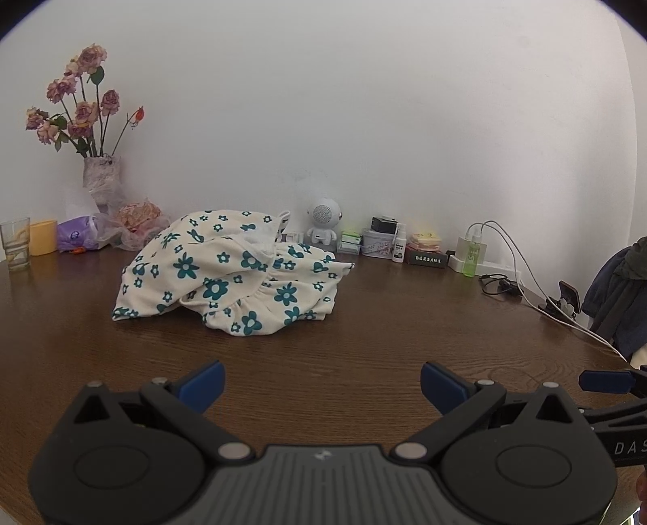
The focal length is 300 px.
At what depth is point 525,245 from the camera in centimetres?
80.9

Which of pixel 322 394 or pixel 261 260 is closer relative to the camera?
pixel 322 394

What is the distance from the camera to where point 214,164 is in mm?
738

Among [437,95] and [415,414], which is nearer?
[415,414]

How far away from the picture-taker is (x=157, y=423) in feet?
0.251

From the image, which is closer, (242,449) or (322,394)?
(242,449)

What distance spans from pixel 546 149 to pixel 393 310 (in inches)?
32.79

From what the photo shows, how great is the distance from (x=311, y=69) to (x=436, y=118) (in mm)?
368

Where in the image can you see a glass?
[16,242]

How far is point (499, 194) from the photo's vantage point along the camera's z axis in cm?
75.8

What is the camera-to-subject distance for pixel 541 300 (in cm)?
59.0

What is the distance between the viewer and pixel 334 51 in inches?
24.56

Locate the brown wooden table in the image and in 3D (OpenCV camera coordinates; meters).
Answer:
(364, 343), at (0.047, 0.058, 0.339)

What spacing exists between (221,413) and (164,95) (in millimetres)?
899

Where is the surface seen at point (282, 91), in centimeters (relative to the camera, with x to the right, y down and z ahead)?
(-10.8, -54.1, 66.9)

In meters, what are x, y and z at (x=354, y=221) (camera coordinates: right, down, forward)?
(0.085, -0.194, 0.797)

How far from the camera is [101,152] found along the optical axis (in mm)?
609

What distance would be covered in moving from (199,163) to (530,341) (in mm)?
871

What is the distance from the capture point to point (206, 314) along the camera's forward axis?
317 millimetres
